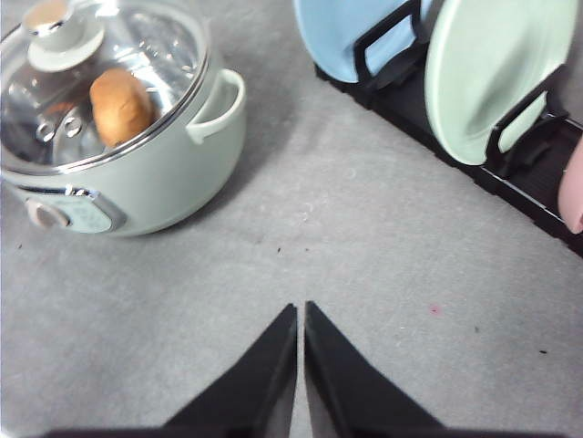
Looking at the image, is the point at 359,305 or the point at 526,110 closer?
the point at 359,305

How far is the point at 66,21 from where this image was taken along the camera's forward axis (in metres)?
0.339

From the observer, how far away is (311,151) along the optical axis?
47.7 centimetres

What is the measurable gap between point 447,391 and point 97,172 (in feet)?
1.115

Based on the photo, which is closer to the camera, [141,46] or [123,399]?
[123,399]

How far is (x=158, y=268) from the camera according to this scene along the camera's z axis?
432 millimetres

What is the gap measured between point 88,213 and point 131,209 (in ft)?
0.117

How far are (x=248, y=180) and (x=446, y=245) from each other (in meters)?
0.224

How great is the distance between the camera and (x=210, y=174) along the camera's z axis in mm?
411

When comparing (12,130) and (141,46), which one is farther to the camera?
(141,46)

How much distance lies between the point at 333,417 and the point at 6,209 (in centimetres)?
56.4

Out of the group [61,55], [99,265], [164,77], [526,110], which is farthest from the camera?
[164,77]

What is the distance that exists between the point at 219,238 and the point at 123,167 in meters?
0.128

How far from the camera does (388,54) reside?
0.499 m

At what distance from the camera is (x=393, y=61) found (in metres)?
0.494

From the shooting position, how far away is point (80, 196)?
13.95 inches

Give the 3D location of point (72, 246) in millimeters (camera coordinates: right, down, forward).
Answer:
(-253, 32, 462)

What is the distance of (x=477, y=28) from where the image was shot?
1.155 ft

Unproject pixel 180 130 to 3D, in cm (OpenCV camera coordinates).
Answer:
(-10.2, -7.6, 35.6)

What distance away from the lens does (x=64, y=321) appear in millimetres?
421

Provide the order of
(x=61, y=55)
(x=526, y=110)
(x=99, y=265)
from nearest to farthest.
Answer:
1. (x=61, y=55)
2. (x=526, y=110)
3. (x=99, y=265)

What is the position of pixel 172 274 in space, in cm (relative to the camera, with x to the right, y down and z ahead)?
(-13.1, 5.8, 42.6)

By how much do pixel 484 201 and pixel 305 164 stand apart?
0.629ft
